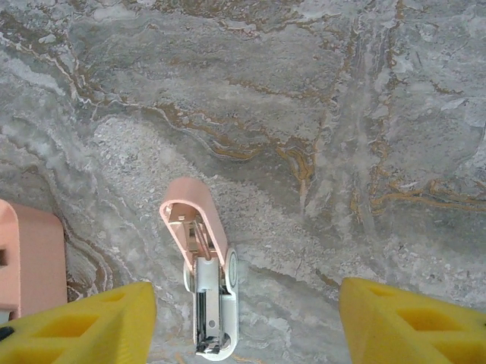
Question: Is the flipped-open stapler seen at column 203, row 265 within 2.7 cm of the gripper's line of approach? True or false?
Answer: False

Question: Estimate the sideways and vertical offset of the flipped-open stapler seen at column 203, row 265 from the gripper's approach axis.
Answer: 0.9 in to the left / 1.8 in down

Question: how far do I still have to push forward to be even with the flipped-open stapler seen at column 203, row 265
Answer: 2.6 in

